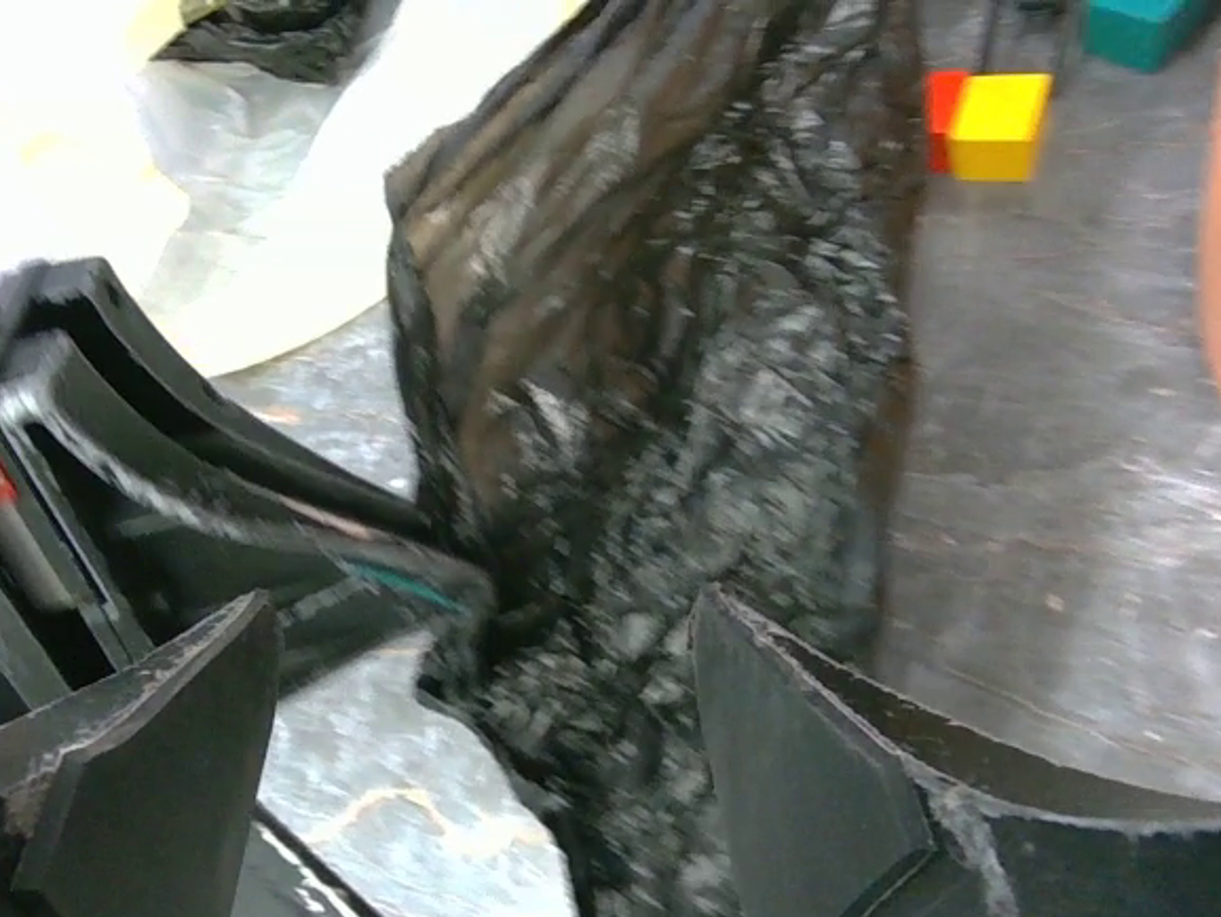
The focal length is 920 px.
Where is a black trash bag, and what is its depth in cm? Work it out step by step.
Location: (658, 216)
Edge pixels: (423, 507), (886, 507)
Size in pixels = 886 - 423 = 463 px
True size ≈ 11.2 cm
Depth = focal length * true size / size in pixels = 920 * 11.2 / 463 = 22.3 cm
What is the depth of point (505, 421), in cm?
22.4
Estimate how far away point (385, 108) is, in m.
0.483
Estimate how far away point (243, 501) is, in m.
0.196
